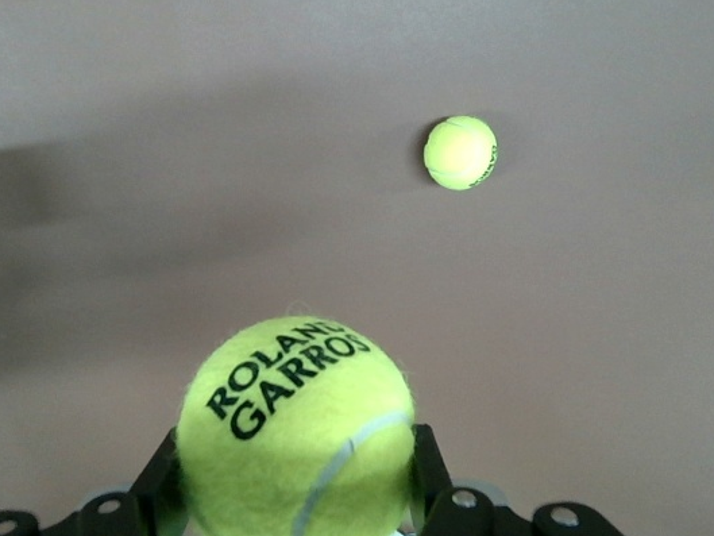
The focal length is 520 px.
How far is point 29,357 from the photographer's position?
59.1cm

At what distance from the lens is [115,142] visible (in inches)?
19.63

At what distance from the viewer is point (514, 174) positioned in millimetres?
539

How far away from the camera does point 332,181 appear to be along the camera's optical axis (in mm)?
529

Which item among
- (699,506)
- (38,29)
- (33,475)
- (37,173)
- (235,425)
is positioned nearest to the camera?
(235,425)

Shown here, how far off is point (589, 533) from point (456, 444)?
0.612 m

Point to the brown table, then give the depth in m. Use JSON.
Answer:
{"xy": [104, 91], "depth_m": 0.479}

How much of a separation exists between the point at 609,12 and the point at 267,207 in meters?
0.371

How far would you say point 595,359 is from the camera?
25.20 inches

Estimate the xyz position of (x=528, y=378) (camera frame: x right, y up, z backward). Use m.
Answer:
(0.208, -0.134, -0.646)

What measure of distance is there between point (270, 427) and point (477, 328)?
516 mm

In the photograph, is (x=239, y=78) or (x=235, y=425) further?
(x=239, y=78)

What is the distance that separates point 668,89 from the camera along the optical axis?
513 millimetres

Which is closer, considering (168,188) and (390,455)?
(390,455)

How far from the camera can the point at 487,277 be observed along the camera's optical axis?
585 mm

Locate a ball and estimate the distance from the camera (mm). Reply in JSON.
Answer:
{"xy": [294, 442], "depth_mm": 121}

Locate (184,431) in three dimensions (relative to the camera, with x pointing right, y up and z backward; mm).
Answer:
(-44, -42, -133)

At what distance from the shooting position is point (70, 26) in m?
0.454

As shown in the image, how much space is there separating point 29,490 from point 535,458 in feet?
2.201
